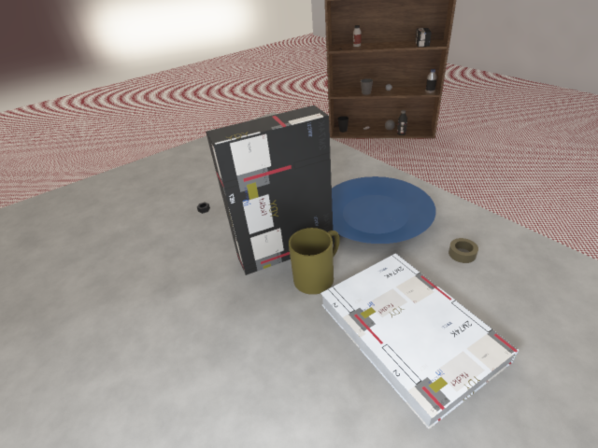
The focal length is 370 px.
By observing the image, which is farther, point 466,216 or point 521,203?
point 521,203

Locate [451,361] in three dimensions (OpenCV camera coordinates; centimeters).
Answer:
(20.7, 18.7, 50.0)

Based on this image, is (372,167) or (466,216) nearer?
(466,216)

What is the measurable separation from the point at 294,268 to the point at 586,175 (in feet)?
7.17

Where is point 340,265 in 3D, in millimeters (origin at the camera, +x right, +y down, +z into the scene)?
(79, 79, 705)

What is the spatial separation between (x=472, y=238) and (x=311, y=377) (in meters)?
0.43

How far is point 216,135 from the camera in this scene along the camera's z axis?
560 mm

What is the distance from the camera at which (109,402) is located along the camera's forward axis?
52.8 centimetres

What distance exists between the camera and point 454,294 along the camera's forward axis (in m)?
0.63

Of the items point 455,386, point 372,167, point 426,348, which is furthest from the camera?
point 372,167

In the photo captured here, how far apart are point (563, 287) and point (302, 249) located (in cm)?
44.7

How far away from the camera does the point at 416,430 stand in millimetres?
465

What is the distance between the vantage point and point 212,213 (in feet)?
2.88

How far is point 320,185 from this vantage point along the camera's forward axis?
25.86 inches

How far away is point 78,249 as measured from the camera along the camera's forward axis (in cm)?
81.2

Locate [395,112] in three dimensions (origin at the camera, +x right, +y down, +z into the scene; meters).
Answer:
(0.701, -0.810, 2.678)

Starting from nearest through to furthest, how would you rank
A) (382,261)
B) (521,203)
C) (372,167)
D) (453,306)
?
(453,306) < (382,261) < (372,167) < (521,203)

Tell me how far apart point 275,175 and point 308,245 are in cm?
15.0

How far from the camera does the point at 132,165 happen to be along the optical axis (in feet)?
3.64

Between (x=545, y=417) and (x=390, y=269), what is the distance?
287mm

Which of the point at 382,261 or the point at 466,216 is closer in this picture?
the point at 382,261

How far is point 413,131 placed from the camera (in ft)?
8.71

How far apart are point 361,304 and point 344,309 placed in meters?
0.03
